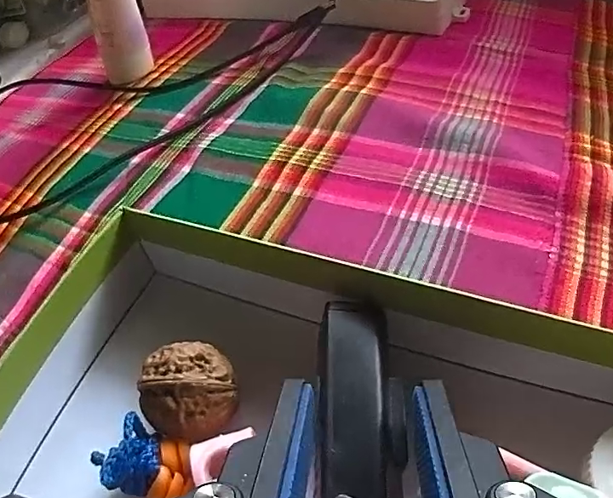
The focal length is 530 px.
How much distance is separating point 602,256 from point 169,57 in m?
0.297

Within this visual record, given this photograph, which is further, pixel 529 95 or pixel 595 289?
pixel 529 95

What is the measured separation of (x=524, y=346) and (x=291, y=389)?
6.6 centimetres

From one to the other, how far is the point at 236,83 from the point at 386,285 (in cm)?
19.6

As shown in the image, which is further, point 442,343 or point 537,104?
point 537,104

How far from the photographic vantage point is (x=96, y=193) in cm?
24.4

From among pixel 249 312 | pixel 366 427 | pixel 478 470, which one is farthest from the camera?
pixel 249 312

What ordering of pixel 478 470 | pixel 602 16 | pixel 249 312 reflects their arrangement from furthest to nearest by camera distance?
pixel 602 16, pixel 249 312, pixel 478 470

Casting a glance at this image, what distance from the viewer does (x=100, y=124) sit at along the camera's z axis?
29.0 cm

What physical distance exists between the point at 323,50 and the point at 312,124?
0.081 metres

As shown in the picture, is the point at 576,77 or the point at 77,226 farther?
the point at 576,77

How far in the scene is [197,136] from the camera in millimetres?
261

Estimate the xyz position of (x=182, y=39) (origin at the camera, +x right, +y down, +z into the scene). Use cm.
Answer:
(-9.4, -15.4, 35.8)

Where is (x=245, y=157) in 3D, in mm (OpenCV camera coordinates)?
(-28, -42, 239)

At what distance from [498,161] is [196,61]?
21.1cm

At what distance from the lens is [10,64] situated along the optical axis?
407mm

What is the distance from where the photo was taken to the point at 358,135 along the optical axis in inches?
9.39

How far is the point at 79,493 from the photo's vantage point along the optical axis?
0.144 m

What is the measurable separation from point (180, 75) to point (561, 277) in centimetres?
25.5

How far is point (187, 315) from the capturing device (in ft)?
0.606

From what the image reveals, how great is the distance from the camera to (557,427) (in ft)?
0.440

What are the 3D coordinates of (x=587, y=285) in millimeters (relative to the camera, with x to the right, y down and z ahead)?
(99, 13, 166)

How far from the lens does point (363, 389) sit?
12.6 cm
